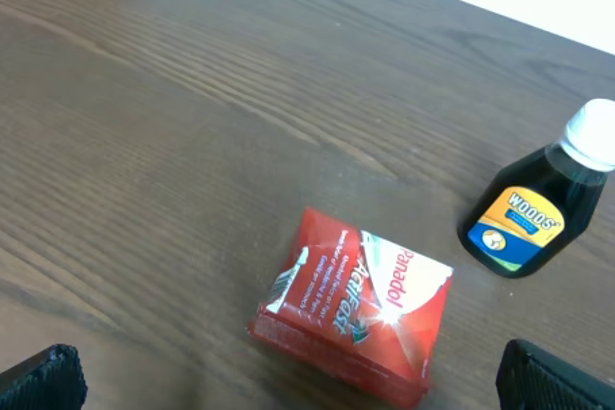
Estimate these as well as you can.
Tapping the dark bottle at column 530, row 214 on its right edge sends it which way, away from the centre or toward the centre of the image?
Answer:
toward the centre
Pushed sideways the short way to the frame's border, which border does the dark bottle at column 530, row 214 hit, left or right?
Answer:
right
